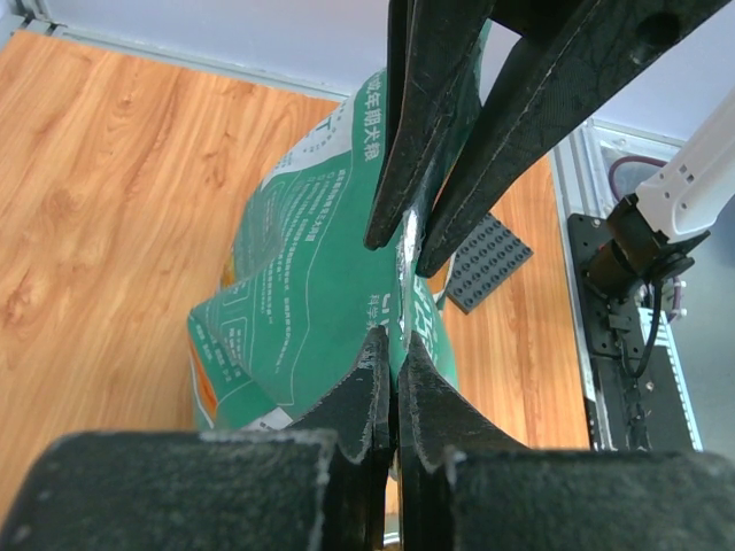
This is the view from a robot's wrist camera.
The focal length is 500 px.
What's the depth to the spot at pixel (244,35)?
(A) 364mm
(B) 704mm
B
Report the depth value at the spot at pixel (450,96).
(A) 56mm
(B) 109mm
B
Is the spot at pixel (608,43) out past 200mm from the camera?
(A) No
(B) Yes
A
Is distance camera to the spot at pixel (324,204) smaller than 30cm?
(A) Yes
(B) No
A
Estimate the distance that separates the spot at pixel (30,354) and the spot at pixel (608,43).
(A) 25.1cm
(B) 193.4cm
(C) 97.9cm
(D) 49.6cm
D
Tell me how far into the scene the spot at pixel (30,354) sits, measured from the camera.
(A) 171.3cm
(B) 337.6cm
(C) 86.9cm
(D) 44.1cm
D
